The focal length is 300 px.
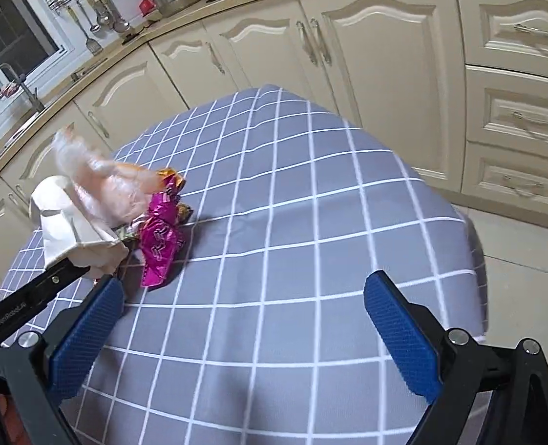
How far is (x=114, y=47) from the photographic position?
1357 mm

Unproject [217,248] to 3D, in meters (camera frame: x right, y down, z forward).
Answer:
(-0.042, 0.020, 0.219)

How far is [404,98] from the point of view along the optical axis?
2.335ft

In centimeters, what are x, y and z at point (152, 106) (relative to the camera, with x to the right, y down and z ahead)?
(-54.9, -52.2, 121.3)

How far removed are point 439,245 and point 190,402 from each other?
168 millimetres

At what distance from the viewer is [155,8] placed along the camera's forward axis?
4.378 ft

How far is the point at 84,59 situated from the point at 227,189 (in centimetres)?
175.7

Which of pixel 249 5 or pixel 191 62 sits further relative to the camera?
pixel 191 62

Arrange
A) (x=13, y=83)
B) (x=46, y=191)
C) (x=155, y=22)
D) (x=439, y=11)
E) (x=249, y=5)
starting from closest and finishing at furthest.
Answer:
1. (x=46, y=191)
2. (x=439, y=11)
3. (x=249, y=5)
4. (x=13, y=83)
5. (x=155, y=22)

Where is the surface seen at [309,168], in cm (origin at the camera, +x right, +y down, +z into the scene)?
(2.8, -4.2, 23.4)

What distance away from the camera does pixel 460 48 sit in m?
0.50

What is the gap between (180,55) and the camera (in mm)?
1048

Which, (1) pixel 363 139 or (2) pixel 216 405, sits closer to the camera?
(2) pixel 216 405

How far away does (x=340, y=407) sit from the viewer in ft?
0.40

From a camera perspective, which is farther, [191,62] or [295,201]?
[191,62]

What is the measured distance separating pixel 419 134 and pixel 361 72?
24.9cm

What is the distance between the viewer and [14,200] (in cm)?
84.8

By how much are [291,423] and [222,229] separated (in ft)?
0.49

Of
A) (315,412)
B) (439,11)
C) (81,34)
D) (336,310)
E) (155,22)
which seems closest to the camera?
(315,412)

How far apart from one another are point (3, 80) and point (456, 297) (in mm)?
1993

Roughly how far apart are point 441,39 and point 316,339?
0.69 m

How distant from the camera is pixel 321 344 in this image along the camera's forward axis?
0.15 meters

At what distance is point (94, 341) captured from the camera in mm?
79
